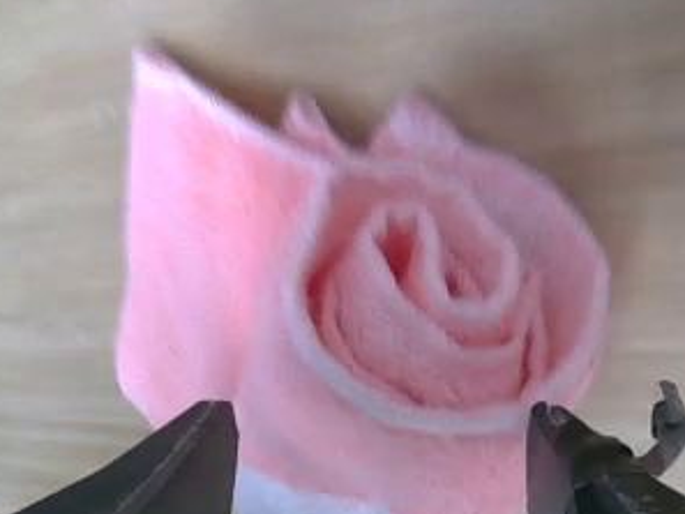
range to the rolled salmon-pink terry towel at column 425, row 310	181 mm.
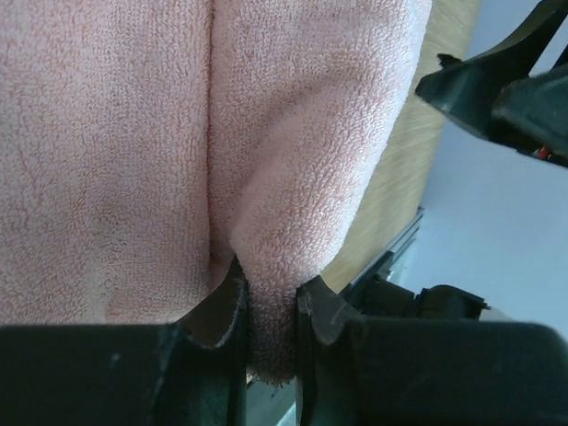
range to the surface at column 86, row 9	106 mm.
